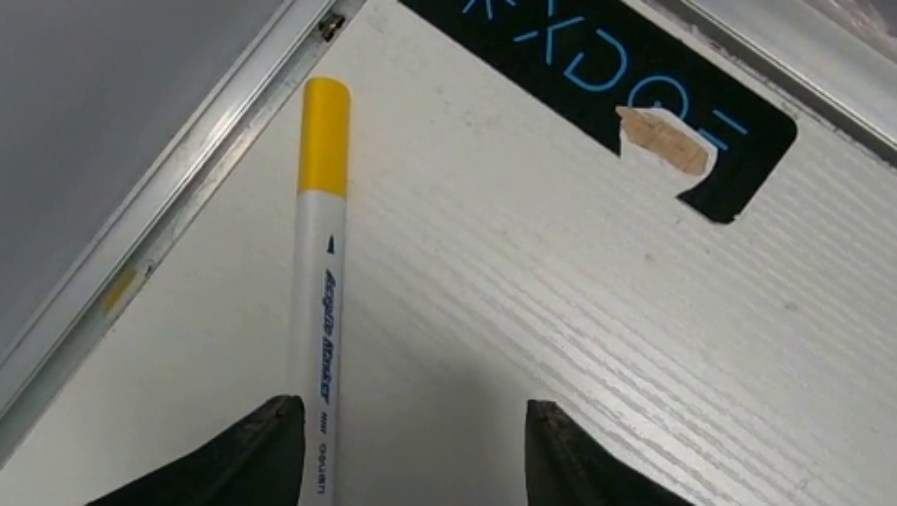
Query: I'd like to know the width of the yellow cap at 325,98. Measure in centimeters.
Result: 1.2 cm
